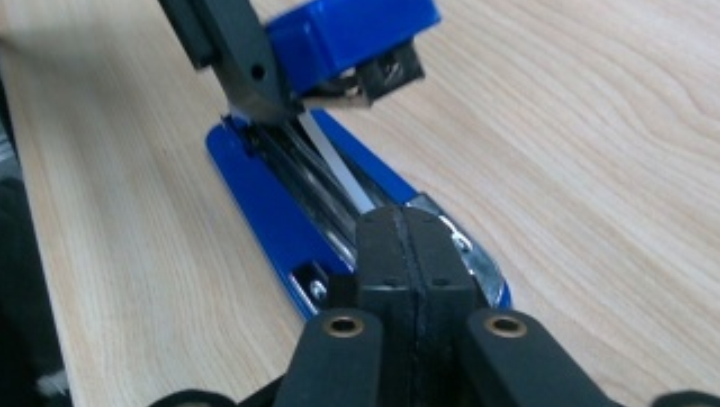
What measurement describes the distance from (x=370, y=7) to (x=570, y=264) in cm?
11.5

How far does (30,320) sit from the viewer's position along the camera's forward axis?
0.873ft

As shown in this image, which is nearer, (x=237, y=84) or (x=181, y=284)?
(x=237, y=84)

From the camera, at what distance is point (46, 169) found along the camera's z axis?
21.2 cm

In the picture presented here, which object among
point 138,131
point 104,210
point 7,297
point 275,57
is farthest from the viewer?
point 7,297

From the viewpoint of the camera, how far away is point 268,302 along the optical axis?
16.1 centimetres

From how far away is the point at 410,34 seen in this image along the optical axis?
85 millimetres

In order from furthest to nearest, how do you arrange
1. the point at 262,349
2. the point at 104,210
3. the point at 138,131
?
1. the point at 138,131
2. the point at 104,210
3. the point at 262,349

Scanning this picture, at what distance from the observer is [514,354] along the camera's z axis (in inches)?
2.07

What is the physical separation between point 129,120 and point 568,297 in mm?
201

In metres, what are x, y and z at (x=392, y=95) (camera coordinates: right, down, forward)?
(0.015, -0.048, 0.220)

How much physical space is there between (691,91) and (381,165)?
13.8 cm

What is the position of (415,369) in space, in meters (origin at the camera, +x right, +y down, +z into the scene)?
(0.007, 0.022, 0.065)

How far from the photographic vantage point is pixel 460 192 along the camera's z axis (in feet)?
0.601

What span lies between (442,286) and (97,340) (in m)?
0.139

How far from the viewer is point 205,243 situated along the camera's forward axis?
0.179 meters

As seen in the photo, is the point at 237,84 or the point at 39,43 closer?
the point at 237,84

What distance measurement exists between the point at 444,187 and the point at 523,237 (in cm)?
3.4

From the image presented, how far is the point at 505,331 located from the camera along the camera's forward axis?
2.23 inches

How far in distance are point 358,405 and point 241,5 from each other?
0.080 meters

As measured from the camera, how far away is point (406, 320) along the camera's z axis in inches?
2.46

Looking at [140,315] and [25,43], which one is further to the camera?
[25,43]

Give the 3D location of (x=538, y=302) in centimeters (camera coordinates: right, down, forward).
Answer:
(5.6, 3.1, 15.2)
